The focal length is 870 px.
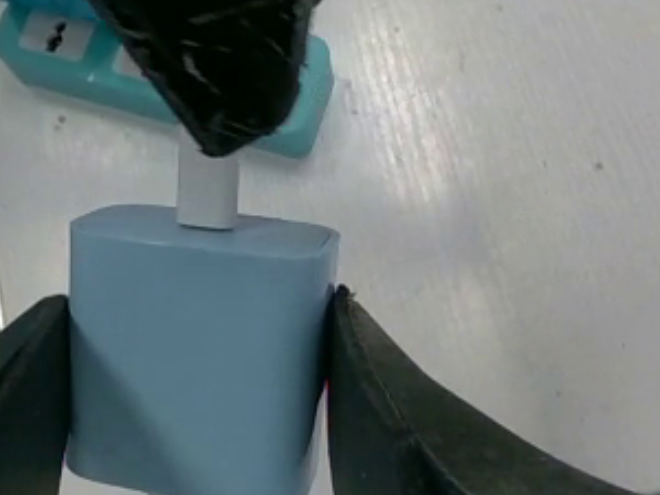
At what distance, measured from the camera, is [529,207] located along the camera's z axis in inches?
15.60

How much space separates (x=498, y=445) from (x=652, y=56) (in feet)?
1.193

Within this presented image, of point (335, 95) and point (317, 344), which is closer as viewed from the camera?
point (317, 344)

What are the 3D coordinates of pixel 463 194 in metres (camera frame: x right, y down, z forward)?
(0.059, -0.024, 0.399)

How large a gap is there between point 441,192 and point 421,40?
2.98 inches

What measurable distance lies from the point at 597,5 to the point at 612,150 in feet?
0.235

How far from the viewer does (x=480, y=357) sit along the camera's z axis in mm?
383

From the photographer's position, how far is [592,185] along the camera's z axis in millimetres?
397

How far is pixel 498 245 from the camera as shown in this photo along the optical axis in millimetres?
393

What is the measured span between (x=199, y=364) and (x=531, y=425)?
0.271m

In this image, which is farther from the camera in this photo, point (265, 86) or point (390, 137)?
point (390, 137)

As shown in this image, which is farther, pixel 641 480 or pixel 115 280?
pixel 641 480

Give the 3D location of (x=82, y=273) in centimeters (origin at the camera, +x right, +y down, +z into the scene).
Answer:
(-3.9, 0.4, 13.2)

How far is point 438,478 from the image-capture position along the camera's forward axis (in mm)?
76

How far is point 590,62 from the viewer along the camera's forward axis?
0.410m

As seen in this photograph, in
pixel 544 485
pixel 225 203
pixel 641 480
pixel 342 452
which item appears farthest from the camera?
pixel 641 480

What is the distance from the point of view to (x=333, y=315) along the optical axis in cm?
13.6

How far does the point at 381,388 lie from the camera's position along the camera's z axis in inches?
4.03

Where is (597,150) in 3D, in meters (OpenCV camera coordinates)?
(0.118, -0.044, 0.401)

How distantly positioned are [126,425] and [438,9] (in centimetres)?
32.9

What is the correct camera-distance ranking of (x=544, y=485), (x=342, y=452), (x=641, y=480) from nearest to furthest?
(x=544, y=485) → (x=342, y=452) → (x=641, y=480)

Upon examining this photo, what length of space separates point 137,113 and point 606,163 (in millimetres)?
218

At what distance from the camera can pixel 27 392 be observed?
108 millimetres
